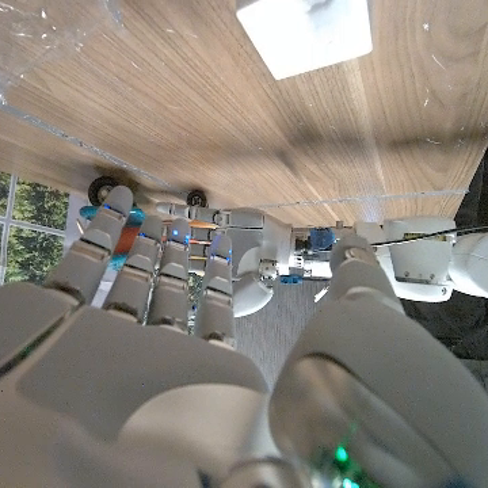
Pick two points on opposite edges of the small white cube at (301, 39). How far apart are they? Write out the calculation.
Physical size ≈ 6.0 cm
Edges: (251, 39), (370, 39)
Size in pixels = 370 − 251 = 119 px
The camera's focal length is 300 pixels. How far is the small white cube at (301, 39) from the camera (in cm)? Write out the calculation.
Distance from the camera = focal length × physical size / size in pixels = 300 × 6.0 / 119 = 15.1 cm
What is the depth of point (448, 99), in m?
0.273
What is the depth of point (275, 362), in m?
2.023
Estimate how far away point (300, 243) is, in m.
0.357
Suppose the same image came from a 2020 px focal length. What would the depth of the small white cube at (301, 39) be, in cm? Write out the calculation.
Distance from the camera = focal length × physical size / size in pixels = 2020 × 6.0 / 119 = 101.8 cm
